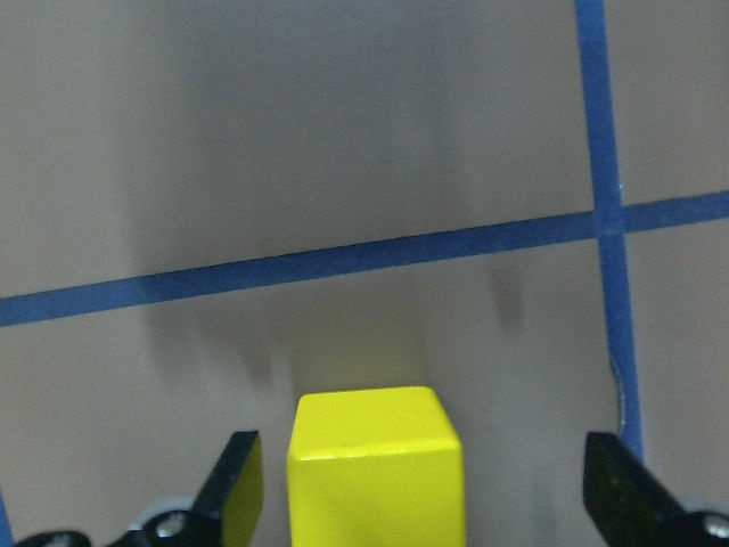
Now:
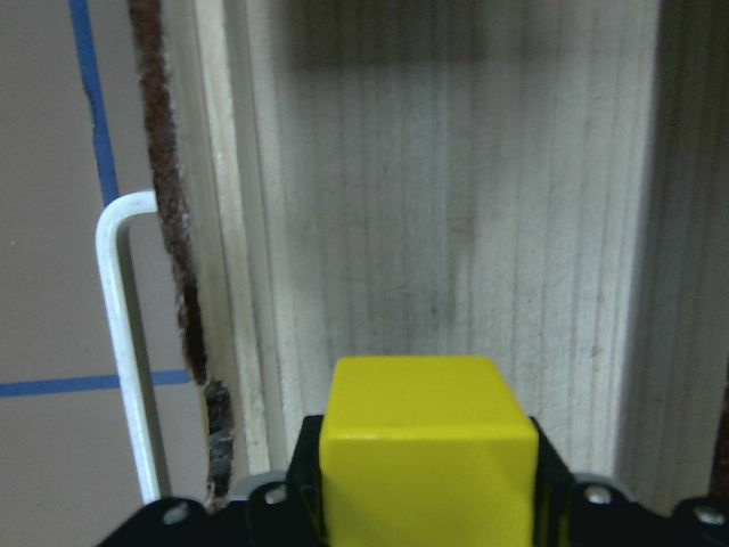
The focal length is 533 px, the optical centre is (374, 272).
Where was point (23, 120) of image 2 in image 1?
[522, 423]
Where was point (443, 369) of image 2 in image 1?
moved
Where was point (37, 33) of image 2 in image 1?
[554, 303]
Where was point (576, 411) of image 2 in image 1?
out of view
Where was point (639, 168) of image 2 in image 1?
out of view
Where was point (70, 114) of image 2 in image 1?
[587, 408]
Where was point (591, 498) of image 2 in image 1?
on the gripper
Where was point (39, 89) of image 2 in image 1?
[549, 379]
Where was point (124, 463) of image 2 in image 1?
out of view
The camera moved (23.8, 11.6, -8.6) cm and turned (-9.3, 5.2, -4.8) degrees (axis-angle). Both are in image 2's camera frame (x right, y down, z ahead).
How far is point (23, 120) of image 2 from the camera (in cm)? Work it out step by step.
Match in image 1: (522, 423)
Lens distortion: small
With the camera's turn undone = (522, 423) rotated by (9.3, -5.2, 4.8) degrees = (458, 340)
Disparity in x = 458 - 23 = 435 px
Pixels from centre = 458 - 374 = 84 px
Depth = (focal length * move right - pixels from centre * move ahead) / disparity = (533 * 23.8 - 84 * (-8.6)) / 435 = (12685.4 - (-722.4)) / 435 = 13407.8 / 435 = 30.8 cm
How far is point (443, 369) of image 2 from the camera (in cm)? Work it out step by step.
Match in image 1: it moved, so can't triangulate
Depth by eye ~ 14.8 cm
